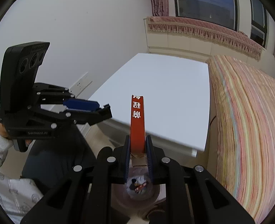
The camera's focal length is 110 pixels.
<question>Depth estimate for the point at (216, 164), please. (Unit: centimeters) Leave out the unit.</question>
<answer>29.7</answer>
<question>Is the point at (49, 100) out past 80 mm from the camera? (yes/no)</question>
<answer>Yes.</answer>
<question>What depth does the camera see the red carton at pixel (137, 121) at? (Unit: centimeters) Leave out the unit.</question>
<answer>12.7</answer>
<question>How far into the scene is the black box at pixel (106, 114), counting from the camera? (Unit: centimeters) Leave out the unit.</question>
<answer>15.4</answer>
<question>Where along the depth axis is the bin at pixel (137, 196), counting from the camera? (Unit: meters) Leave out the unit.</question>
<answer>0.475</answer>
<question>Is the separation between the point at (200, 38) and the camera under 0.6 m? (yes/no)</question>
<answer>No.</answer>
